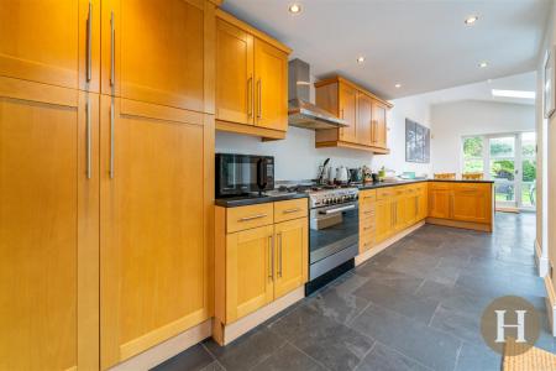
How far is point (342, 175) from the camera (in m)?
3.23
